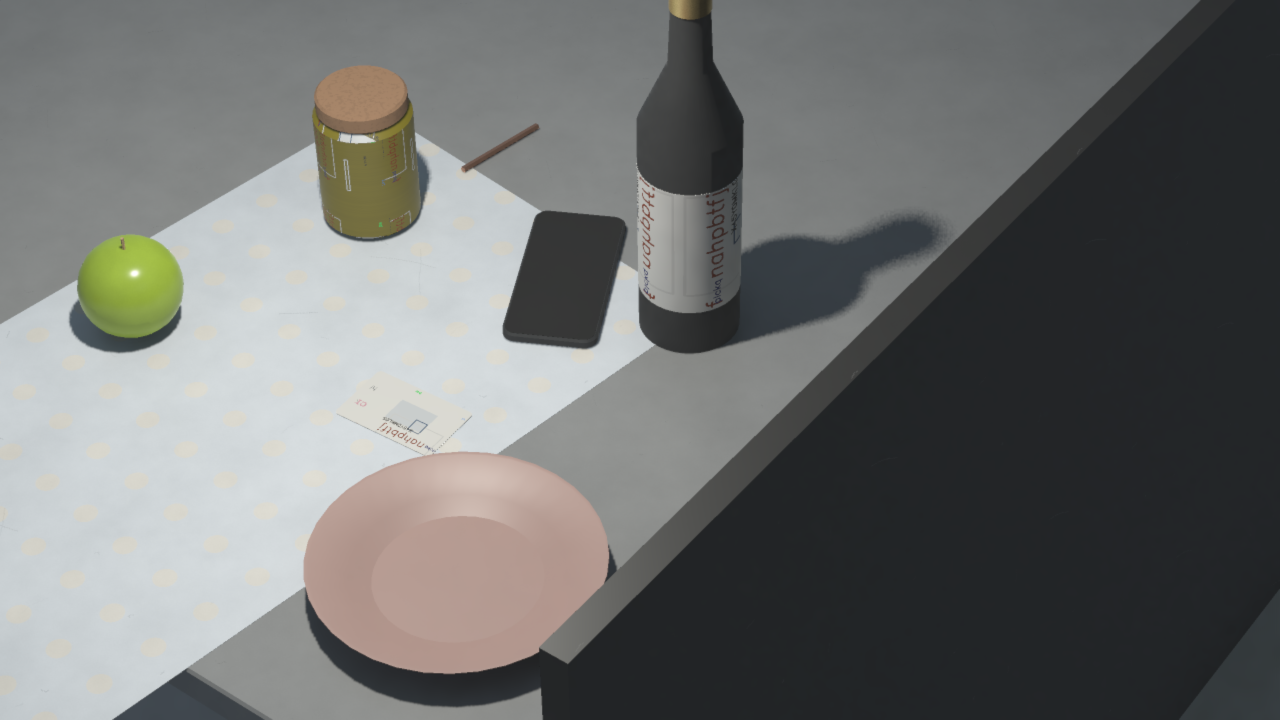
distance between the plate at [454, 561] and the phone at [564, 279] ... 1 foot
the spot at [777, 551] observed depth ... 5 feet
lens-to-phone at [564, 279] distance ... 7 feet
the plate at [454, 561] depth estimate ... 6 feet
